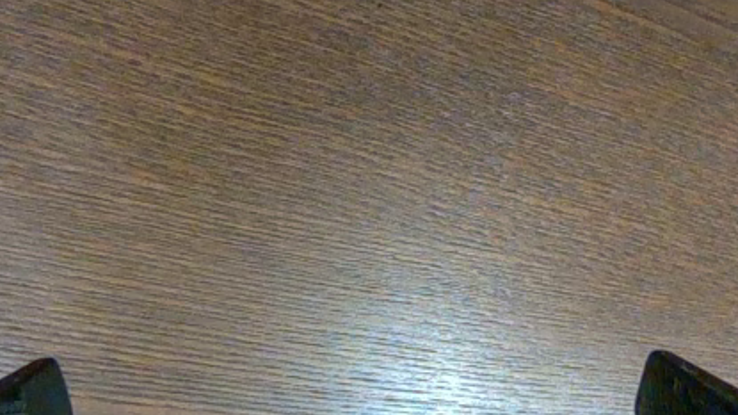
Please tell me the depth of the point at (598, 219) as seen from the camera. about 17 cm
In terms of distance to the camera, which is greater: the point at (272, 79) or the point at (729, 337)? the point at (729, 337)
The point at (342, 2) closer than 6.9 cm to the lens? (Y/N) N
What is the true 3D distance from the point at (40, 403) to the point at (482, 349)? about 13 cm
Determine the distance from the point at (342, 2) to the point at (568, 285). about 11 cm
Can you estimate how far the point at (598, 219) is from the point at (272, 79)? about 10 cm
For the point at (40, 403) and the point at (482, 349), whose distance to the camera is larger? the point at (482, 349)
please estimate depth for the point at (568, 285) about 18 cm
